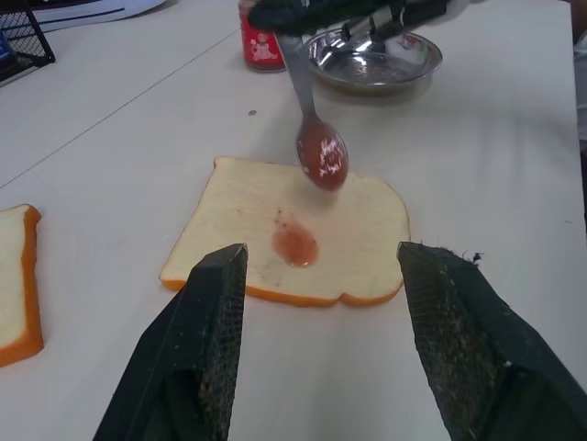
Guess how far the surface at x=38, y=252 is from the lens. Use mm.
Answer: 230
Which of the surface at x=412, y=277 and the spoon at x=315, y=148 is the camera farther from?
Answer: spoon at x=315, y=148
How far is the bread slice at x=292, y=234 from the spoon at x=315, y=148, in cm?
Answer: 5.3
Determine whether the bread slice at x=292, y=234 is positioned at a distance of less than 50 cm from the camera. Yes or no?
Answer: Yes.
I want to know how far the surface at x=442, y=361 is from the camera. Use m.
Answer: 0.076
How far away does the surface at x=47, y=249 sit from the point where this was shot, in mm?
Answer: 231
